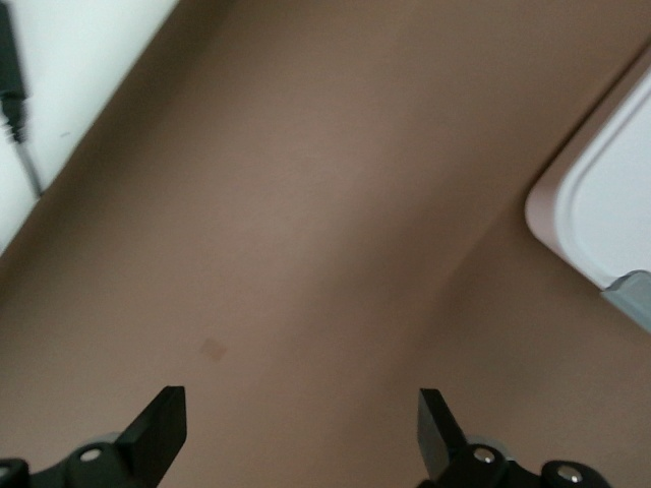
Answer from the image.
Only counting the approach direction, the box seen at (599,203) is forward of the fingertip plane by 16 cm.
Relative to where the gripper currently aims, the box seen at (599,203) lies 23 cm right and 8 cm up.
